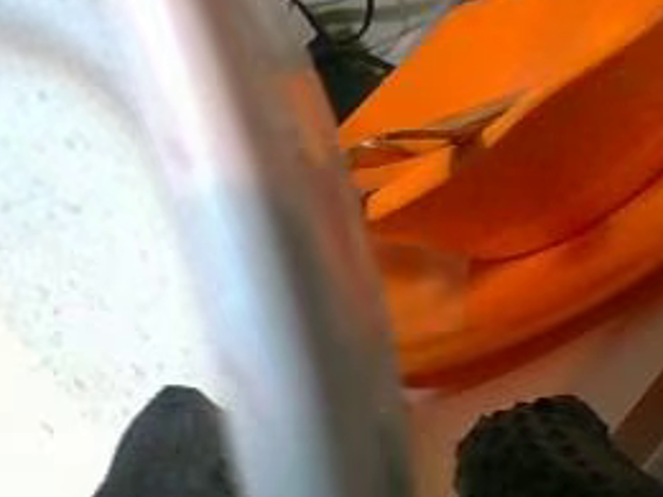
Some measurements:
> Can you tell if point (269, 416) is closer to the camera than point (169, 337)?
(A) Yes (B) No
(A)
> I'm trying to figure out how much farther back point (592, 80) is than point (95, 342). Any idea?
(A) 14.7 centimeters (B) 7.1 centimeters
(A)
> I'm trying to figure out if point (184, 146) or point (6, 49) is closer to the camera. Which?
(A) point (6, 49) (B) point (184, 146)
(B)
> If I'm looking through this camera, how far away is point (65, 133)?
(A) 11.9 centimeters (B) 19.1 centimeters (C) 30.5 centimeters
(A)
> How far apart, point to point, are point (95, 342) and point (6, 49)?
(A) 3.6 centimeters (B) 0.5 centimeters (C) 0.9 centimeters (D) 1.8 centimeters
(A)
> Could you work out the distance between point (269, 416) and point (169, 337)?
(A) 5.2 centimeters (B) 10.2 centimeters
(A)
